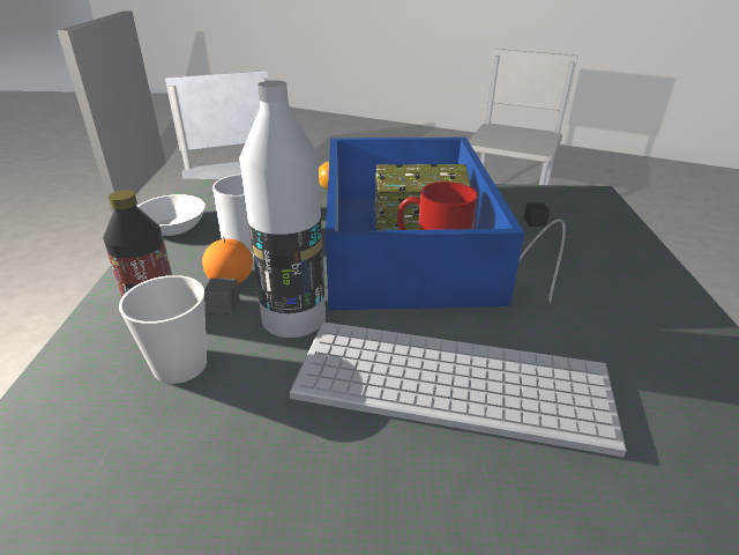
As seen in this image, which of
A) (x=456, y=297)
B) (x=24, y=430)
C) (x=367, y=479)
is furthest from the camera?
(x=456, y=297)

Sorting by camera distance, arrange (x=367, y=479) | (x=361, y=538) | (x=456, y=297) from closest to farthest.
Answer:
(x=361, y=538)
(x=367, y=479)
(x=456, y=297)

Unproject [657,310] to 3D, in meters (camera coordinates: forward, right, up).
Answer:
(0.732, 0.411, -0.047)

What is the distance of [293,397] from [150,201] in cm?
54.4

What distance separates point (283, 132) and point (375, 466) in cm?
35.8

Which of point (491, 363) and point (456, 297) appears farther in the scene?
point (456, 297)

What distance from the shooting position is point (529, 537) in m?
0.455

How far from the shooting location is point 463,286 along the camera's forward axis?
28.08 inches

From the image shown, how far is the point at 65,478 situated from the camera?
500mm

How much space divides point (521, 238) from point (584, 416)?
0.783 feet

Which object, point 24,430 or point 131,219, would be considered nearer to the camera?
point 24,430

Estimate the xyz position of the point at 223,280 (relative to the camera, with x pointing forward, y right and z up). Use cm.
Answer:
(72.0, -20.5, -0.4)

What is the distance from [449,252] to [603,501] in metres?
0.334

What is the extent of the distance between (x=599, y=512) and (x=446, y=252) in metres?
0.343

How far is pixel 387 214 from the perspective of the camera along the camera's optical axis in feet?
2.866

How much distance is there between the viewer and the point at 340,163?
0.991m

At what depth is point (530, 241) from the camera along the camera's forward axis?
2.937ft

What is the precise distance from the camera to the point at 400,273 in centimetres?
69.7

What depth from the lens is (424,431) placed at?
0.550 meters

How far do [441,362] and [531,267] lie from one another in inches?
11.66

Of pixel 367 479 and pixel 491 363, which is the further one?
pixel 491 363

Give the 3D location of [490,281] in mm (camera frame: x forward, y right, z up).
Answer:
(711, 167, -6)

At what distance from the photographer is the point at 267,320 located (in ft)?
2.215
